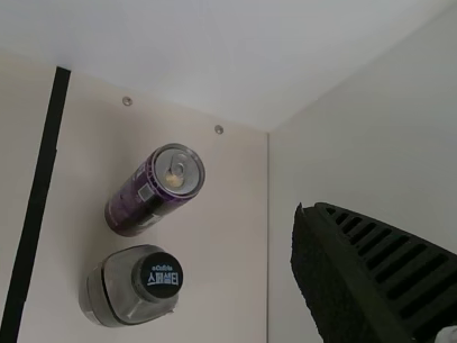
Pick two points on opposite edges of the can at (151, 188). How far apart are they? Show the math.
Real size ≈ 5.1 cm
Edge pixels: (134, 172), (172, 209)
Size in pixels = sqrt((172 - 134)^2 + (209 - 172)^2) = 53 px
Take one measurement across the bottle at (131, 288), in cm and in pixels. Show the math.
Real size ≈ 6.2 cm
Edge pixels: (119, 252), (142, 322)
Size in pixels = sqrt((142 - 119)^2 + (322 - 252)^2) = 74 px
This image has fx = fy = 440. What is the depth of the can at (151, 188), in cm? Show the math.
Distance = focal length * real size / size in pixels = 440 * 5.1 / 53 = 42.3 cm
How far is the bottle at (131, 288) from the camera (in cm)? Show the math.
Distance = focal length * real size / size in pixels = 440 * 6.2 / 74 = 36.9 cm
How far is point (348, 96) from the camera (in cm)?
52.9
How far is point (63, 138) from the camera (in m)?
0.534
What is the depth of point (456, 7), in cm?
41.5
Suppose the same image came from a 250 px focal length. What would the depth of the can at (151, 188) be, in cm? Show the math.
Distance = focal length * real size / size in pixels = 250 * 5.1 / 53 = 24.1 cm
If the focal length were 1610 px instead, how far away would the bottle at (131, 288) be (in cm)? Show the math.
Distance = focal length * real size / size in pixels = 1610 * 6.2 / 74 = 134.9 cm
